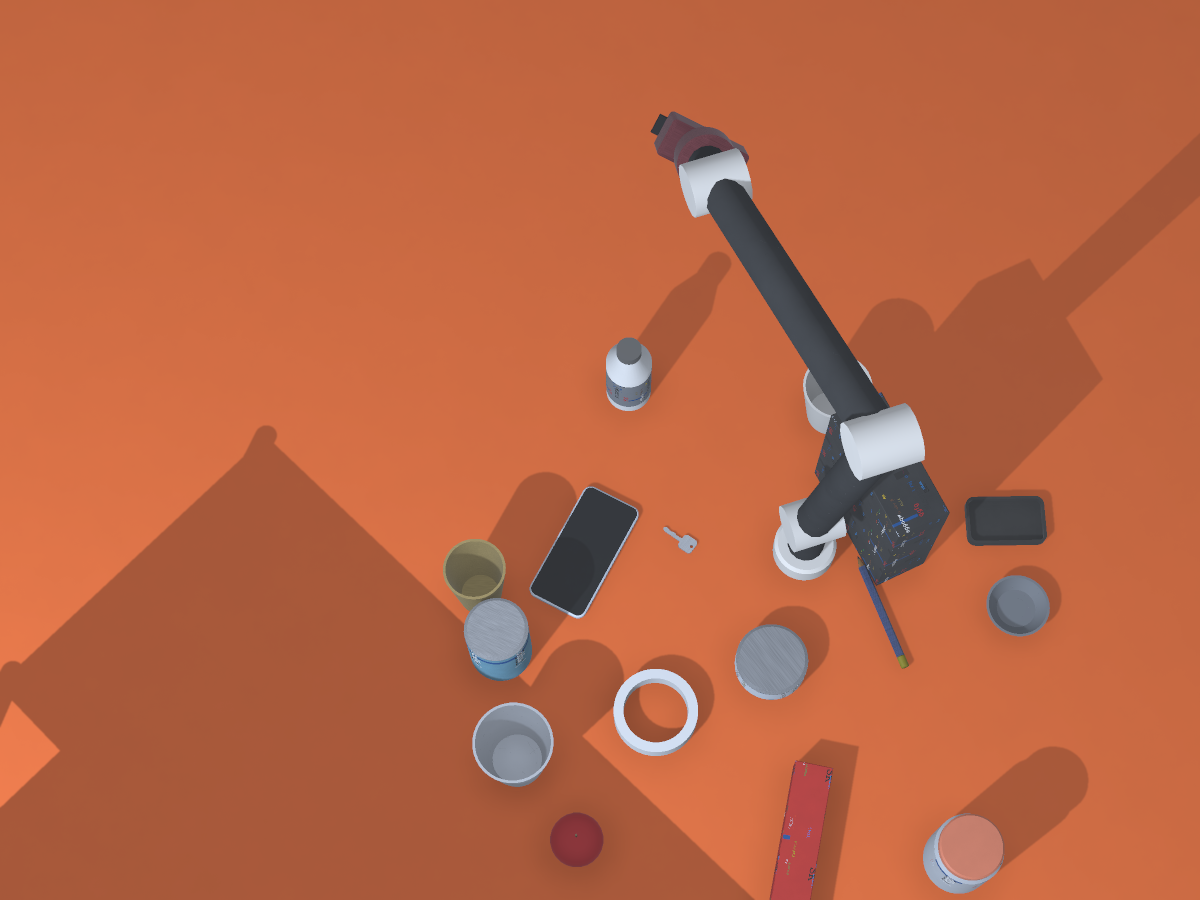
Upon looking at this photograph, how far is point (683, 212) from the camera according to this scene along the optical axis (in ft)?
8.287

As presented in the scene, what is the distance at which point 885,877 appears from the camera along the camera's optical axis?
2240mm

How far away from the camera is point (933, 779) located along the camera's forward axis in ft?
7.470

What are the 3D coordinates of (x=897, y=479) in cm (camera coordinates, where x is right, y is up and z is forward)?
(33.3, -3.3, 218.8)

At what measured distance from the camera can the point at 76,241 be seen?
2521mm

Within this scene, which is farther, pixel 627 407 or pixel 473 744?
pixel 627 407

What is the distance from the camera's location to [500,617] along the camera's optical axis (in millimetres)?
2234

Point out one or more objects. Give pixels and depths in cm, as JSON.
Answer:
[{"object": "tray", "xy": [1005, 520], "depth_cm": 237.9}, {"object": "cup", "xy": [474, 572], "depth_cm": 235.1}]

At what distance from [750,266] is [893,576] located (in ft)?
1.858

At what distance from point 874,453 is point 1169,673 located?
730 mm

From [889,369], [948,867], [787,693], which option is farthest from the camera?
[889,369]

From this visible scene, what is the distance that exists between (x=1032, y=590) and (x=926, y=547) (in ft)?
0.516

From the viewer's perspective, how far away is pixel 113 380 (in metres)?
2.455

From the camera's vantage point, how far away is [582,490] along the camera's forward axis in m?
2.400

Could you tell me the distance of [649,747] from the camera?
226.8 cm

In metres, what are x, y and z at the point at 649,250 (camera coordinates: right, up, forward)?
(0.064, 0.256, 2.508)

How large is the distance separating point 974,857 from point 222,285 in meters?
1.165

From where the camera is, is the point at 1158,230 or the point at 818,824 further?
the point at 1158,230
